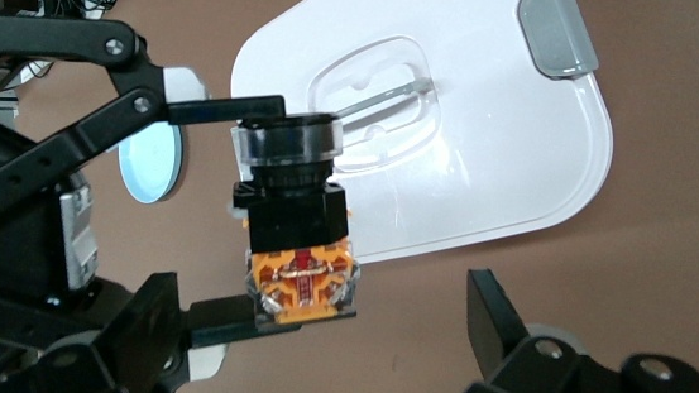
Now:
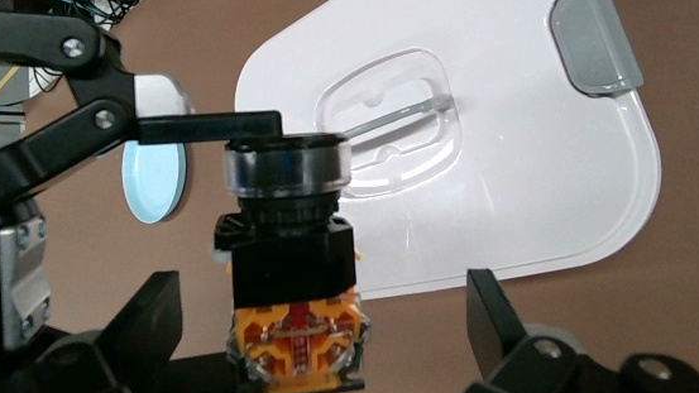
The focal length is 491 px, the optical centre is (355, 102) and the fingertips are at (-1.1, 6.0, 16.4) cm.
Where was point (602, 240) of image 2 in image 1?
[560, 206]
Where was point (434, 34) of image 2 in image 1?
[414, 23]
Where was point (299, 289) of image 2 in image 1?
[302, 238]
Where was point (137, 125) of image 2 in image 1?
[167, 109]
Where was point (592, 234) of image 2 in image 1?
[552, 201]
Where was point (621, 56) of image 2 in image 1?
[579, 42]
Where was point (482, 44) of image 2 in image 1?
[458, 32]
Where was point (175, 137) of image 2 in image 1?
[197, 118]
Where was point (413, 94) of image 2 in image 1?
[397, 77]
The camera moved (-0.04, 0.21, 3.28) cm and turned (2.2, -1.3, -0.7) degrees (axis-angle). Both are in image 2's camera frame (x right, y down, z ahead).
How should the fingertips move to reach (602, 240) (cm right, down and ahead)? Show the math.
Match in image 1: (560, 206)
Lens distortion: small
Corrected for the turn = (560, 206) rotated by (-2.2, 1.3, 0.7) degrees = (574, 230)
Shift in x = 574 - 602 = -28 px
Pixels from centre = 574 - 355 = 219 px
Depth = (focal length * move right - pixels from centre * move ahead) / shift = (491 * (-0.04) - 219 * 3.28) / (-28) = (-19.64 - 718.32) / (-28) = -737.96 / (-28) = 26.4 cm
Right of the camera = (x - centre x) * depth / focal length = (602 - 355) * 26.4 / 491 = 13.3 cm
Down from the camera = (y - centre y) * depth / focal length = (240 - 102) * 26.4 / 491 = 7.4 cm
Offset = (right, down, depth) - fingertips = (13.3, 7.4, 26.4) - (-1.1, 6.0, 16.4) = (14.4, 1.4, 10.0) cm
Would closing now pinch that exact spot? no
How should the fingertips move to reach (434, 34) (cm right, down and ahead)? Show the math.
Match in image 1: (414, 23)
Lens distortion: small
Corrected for the turn = (414, 23) rotated by (-2.2, 1.3, 0.7) degrees = (426, 43)
Shift in y = 43 - 34 = 9 px, too small to triangulate
Estimated depth ≈ 34.1 cm
Right of the camera = (x - centre x) * depth / focal length = (434 - 355) * 34.1 / 491 = 5.5 cm
Down from the camera = (y - centre y) * depth / focal length = (34 - 102) * 34.1 / 491 = -4.7 cm
Offset = (right, down, depth) - fingertips = (5.5, -4.7, 34.1) - (-1.1, 6.0, 16.4) = (6.6, -10.7, 17.7) cm
Would closing now pinch that exact spot? no
